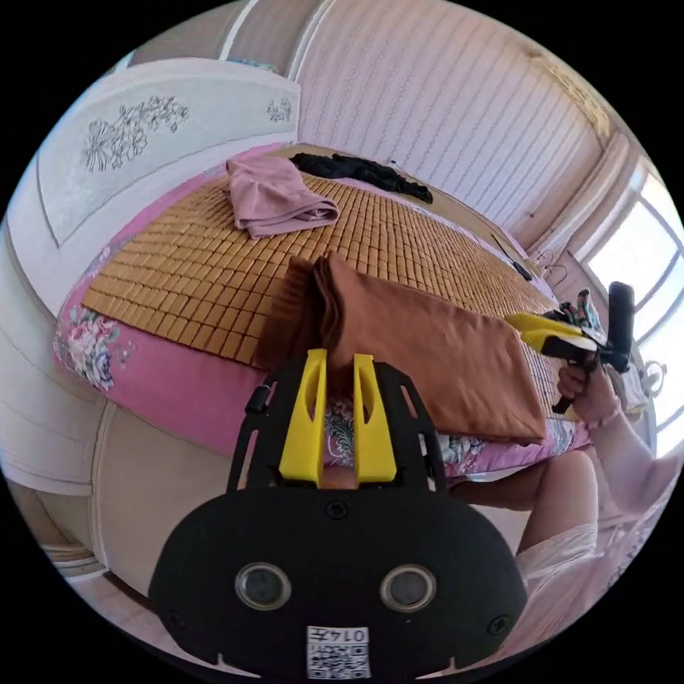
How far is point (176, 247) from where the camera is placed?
314 millimetres

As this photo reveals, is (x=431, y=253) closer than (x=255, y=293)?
No

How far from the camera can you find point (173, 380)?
0.212 metres

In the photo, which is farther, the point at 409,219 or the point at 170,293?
the point at 409,219

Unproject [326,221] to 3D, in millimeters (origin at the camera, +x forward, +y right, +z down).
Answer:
(453, -39, -296)

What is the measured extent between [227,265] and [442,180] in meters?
1.887

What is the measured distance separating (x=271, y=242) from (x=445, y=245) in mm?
583

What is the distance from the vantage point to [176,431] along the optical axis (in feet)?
0.620

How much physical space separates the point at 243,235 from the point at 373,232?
0.328 m

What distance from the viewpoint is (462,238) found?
0.738 metres

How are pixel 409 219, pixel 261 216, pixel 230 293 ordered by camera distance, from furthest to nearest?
pixel 409 219 → pixel 261 216 → pixel 230 293

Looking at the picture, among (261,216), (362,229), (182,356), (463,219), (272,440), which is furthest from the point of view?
(463,219)

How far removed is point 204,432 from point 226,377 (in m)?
0.076

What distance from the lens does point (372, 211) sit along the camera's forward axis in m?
0.593

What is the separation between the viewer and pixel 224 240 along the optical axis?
0.352 meters

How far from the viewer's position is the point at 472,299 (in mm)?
490

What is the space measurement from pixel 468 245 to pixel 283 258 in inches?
30.66

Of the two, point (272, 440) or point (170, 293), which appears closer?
point (272, 440)

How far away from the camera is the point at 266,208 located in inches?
15.42

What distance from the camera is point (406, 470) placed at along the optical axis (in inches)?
2.33

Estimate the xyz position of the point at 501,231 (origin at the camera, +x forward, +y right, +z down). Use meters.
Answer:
(1.318, 1.405, -0.994)

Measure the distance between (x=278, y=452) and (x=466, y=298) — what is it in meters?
0.565

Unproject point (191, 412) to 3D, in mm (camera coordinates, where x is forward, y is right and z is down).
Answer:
(204, -187, 86)
